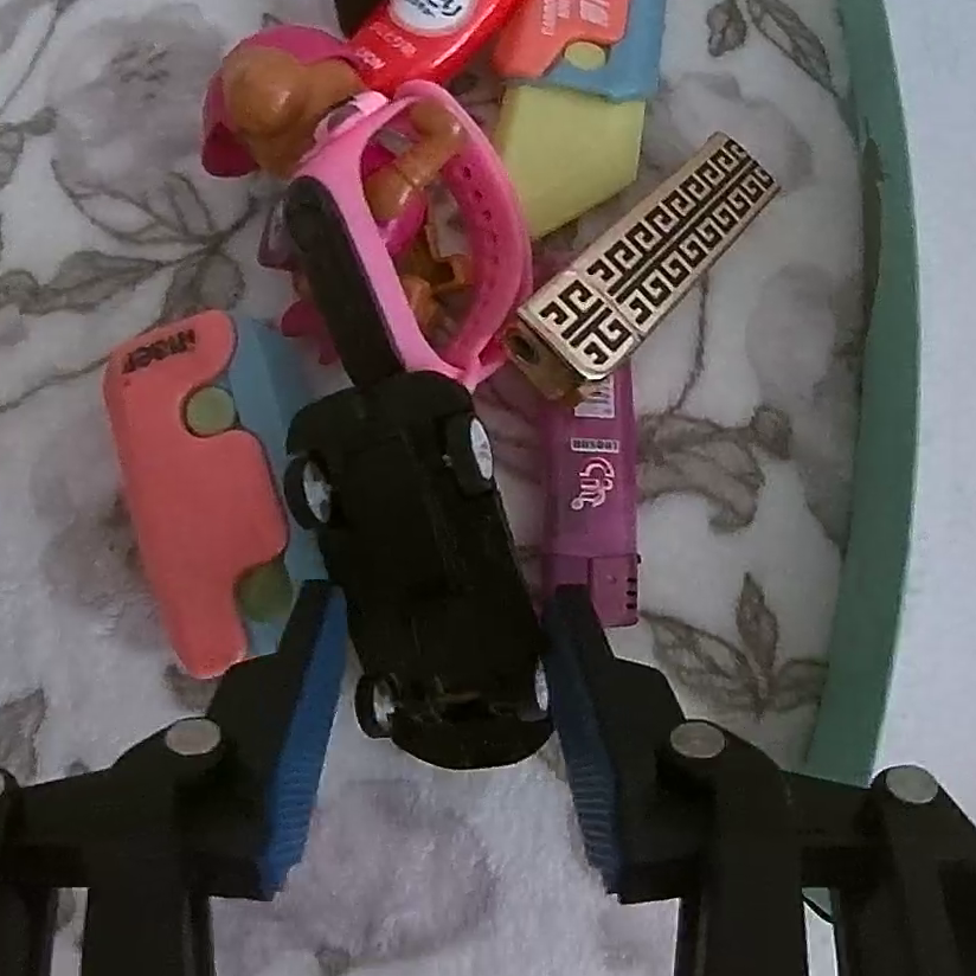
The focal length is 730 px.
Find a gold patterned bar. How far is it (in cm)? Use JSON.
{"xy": [642, 275], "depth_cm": 13.6}
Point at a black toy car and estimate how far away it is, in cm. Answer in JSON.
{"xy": [424, 557], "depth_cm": 11.7}
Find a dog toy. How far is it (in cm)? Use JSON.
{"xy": [294, 96], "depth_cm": 13.2}
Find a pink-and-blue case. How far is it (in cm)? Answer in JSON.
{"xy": [198, 489], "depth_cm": 13.2}
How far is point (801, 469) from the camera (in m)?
0.147
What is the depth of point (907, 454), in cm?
11.9
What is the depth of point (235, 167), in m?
0.157
